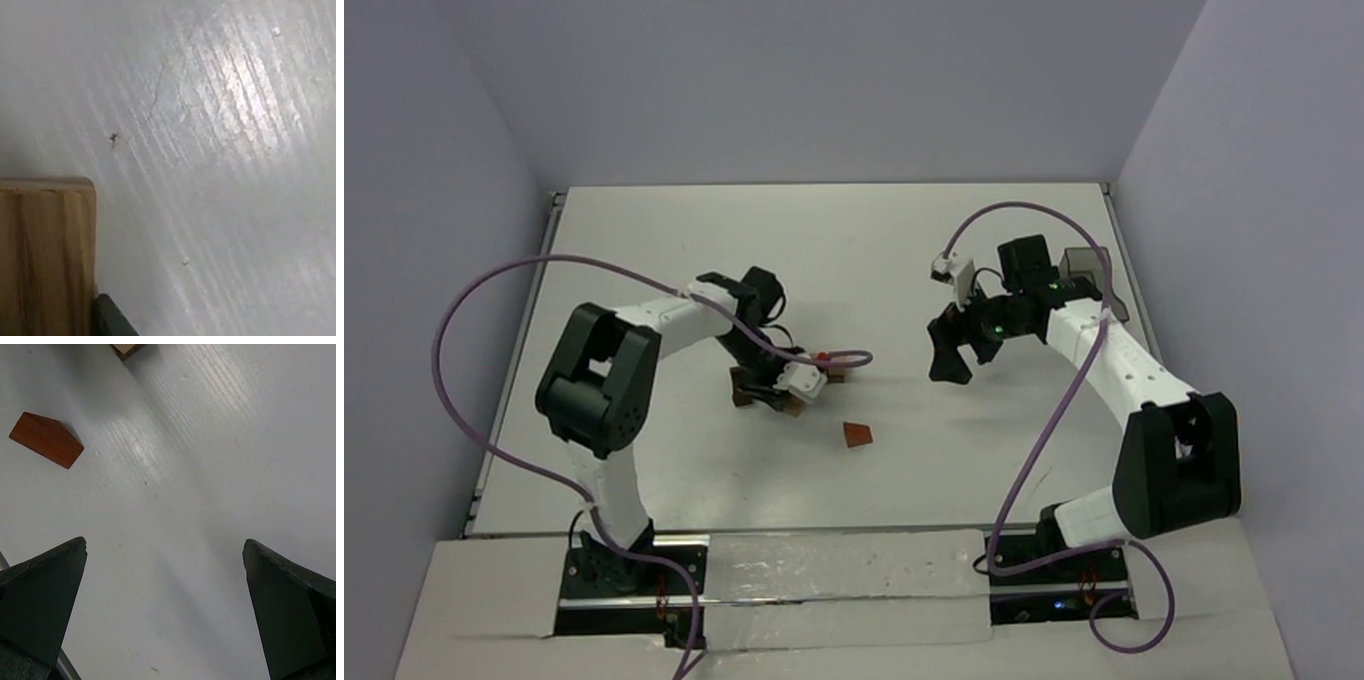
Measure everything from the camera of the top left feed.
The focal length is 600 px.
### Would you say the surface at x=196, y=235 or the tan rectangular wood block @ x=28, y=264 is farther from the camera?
Of the surface at x=196, y=235 and the tan rectangular wood block @ x=28, y=264, the more distant from the viewpoint is the surface at x=196, y=235.

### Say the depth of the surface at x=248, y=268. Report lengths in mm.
The estimated depth of the surface at x=248, y=268 from the camera is 155 mm.

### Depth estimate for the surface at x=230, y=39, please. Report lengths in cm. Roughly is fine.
Measured from the camera, the surface at x=230, y=39 is 14 cm away.

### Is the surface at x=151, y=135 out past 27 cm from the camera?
No

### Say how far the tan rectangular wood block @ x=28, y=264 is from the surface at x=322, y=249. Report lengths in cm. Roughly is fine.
Measured in 3D, the distance from the tan rectangular wood block @ x=28, y=264 to the surface at x=322, y=249 is 8 cm.

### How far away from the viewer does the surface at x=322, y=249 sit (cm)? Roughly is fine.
Measured from the camera, the surface at x=322, y=249 is 16 cm away.

